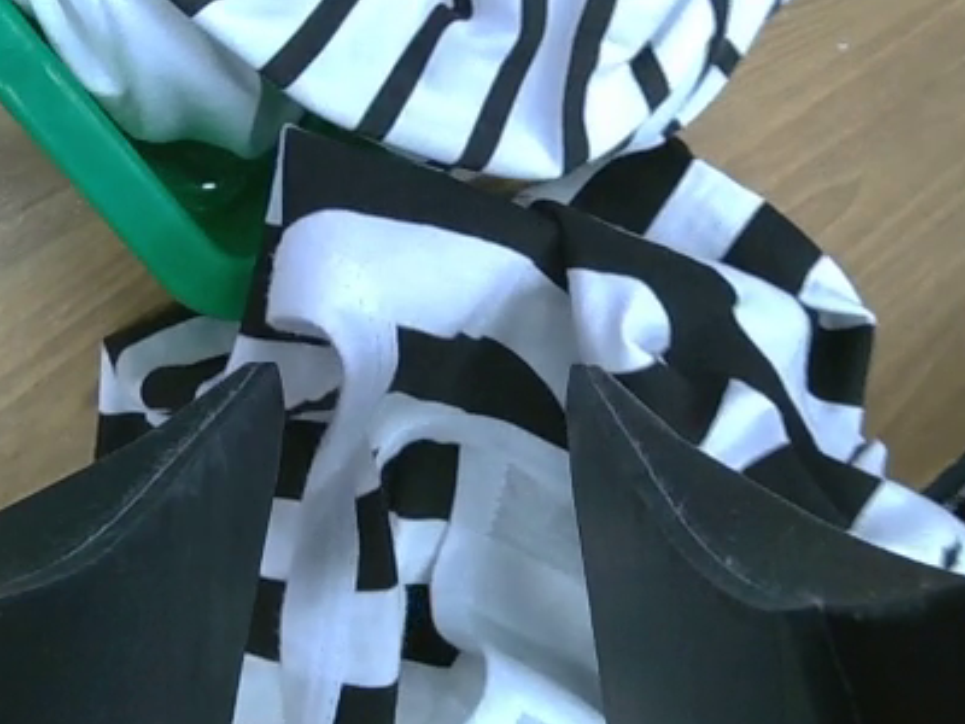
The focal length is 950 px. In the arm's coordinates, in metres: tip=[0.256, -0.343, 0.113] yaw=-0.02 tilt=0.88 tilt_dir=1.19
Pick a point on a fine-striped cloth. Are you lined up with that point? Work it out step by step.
Fine-striped cloth: at (420, 696)
Where the gripper would land if lowered vertically: (391, 370)
Gap right in the picture ≈ 0.020 m
Gap up in the picture ≈ -0.082 m
Picture right, in the arm's axes = (cos(yaw), sin(yaw)) = (cos(-0.02), sin(-0.02)) = (1.000, -0.020)
Picture up, in the arm's axes = (-sin(yaw), cos(yaw)) = (0.020, 1.000)
Move = gap right · picture right + gap up · picture up = 0.020 · (1.000, -0.020) + (-0.082) · (0.020, 1.000) = (0.018, -0.082) m
Target = tip + move = (0.256, -0.343) + (0.018, -0.082) = (0.274, -0.425) m
Distance to move = √(0.018² + (-0.082)²) = 0.084 m
Lined up (within 0.02 m)? 0.084 ≥ 0.02, so no
